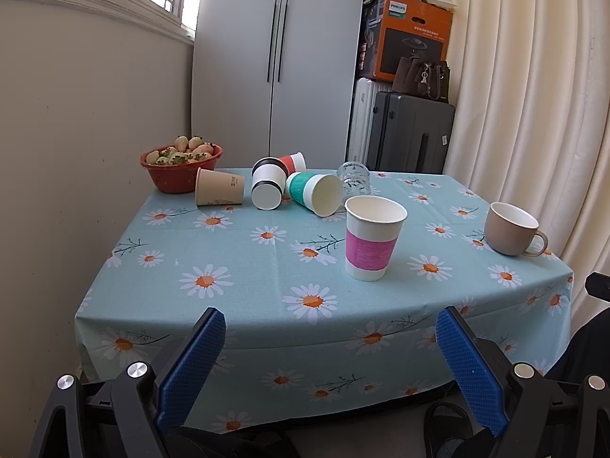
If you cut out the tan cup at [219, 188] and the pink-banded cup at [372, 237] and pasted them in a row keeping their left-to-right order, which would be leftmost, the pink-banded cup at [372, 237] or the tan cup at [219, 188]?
the tan cup
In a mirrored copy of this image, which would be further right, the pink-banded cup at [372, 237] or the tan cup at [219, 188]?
the tan cup
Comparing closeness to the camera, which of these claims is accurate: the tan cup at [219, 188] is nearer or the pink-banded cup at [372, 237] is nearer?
the pink-banded cup is nearer
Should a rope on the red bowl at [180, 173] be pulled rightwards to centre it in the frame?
yes
